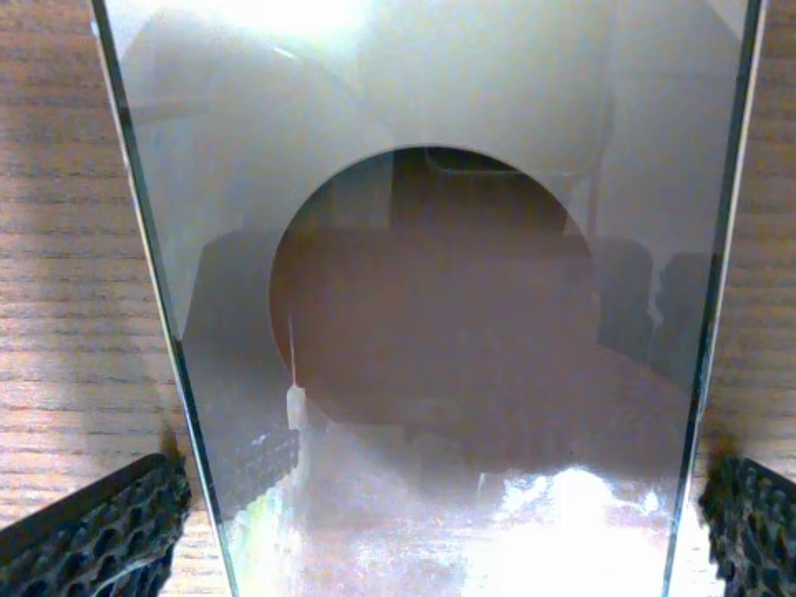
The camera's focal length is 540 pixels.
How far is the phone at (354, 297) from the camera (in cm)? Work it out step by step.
Physical size ≈ 7.8 cm
Endpoints: (158, 297), (718, 297)
Apparent size = 718 − 158 = 560 px
Depth = focal length × physical size / apparent size = 540 × 7.8 / 560 = 7.5 cm
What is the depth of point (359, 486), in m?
0.087
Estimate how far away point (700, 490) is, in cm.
9.2
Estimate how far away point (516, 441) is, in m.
0.083
